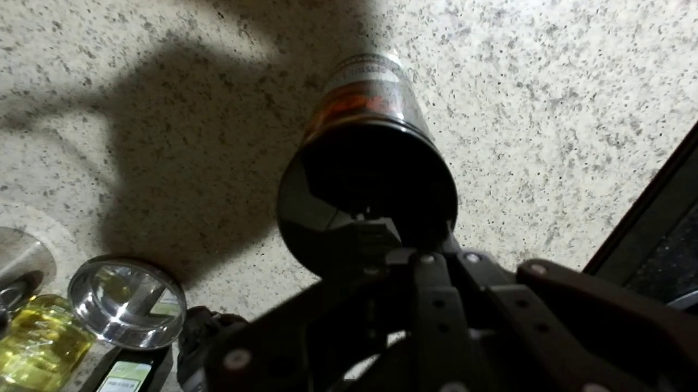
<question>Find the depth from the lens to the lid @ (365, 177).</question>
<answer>Roughly 0.171 m</answer>
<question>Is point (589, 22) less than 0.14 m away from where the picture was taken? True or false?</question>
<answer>False</answer>
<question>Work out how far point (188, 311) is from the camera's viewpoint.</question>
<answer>Roughly 0.479 m</answer>
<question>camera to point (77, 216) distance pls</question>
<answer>Roughly 0.432 m</answer>
